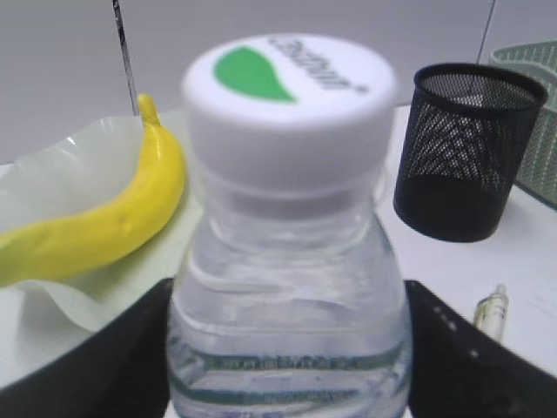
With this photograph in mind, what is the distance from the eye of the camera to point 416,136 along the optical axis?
0.952 ft

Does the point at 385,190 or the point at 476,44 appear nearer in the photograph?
the point at 385,190

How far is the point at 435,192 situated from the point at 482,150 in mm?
43

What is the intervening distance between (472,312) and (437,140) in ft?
0.35

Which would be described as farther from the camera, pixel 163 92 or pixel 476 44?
pixel 476 44

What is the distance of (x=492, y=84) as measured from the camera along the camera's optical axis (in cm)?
30.8

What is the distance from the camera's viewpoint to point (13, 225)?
0.834 feet

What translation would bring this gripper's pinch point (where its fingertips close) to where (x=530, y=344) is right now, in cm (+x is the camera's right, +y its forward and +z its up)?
(13.5, 11.5, -5.1)

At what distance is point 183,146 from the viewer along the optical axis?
0.34 metres

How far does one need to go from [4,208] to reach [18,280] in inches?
3.05

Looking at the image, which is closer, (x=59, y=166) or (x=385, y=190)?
(x=59, y=166)

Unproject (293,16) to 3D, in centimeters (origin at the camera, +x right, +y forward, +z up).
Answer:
(1.4, 40.1, 16.4)

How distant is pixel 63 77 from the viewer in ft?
1.20

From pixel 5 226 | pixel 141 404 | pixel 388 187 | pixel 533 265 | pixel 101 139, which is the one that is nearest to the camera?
pixel 141 404

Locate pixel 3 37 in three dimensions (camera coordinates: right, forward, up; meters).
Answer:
(-0.215, 0.336, 0.121)

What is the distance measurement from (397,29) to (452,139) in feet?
0.72

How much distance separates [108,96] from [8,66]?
0.254ft

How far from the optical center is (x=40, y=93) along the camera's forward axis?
1.205 feet

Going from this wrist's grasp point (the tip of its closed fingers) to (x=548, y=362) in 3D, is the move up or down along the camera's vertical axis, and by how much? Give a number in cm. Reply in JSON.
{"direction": "down", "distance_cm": 5.7}

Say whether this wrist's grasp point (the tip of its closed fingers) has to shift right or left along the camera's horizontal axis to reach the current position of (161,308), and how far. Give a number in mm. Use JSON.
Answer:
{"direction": "left", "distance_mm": 29}

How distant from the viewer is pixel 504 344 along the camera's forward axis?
0.24 m

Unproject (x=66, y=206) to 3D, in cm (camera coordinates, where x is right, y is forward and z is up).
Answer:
(-14.7, 29.8, -1.0)

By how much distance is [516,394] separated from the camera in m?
0.07

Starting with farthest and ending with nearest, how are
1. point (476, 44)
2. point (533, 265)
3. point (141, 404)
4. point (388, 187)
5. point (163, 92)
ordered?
point (476, 44) → point (163, 92) → point (388, 187) → point (533, 265) → point (141, 404)

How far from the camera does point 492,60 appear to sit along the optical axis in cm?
35.3

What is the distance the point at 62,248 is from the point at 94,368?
6.63 inches

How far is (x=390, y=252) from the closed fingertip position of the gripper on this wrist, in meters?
0.18
